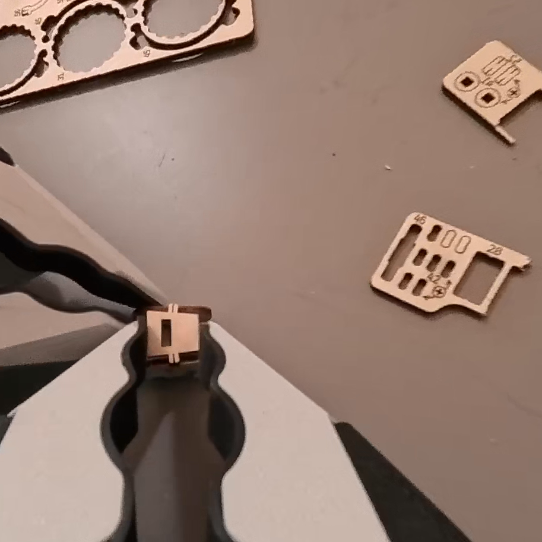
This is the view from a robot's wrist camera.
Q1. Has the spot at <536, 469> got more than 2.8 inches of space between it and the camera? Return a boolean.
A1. True

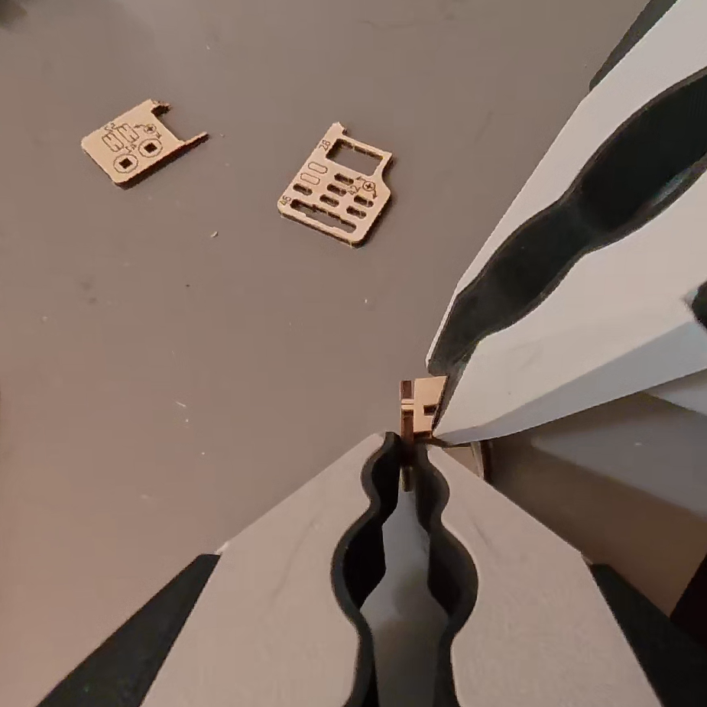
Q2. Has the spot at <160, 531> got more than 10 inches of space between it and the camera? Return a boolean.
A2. False

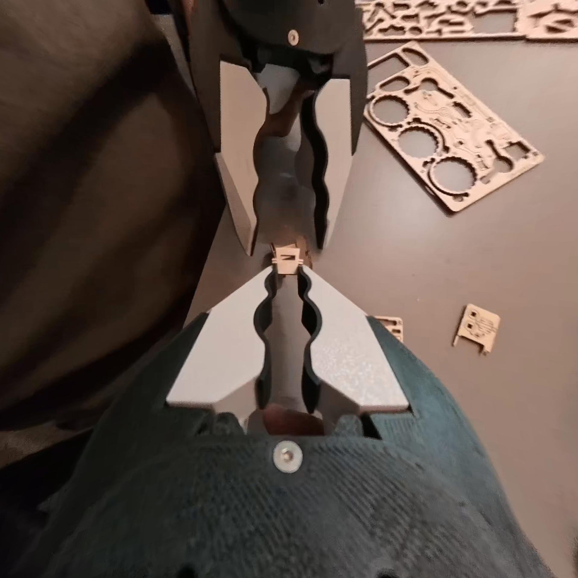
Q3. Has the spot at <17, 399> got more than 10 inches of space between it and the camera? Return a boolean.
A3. False

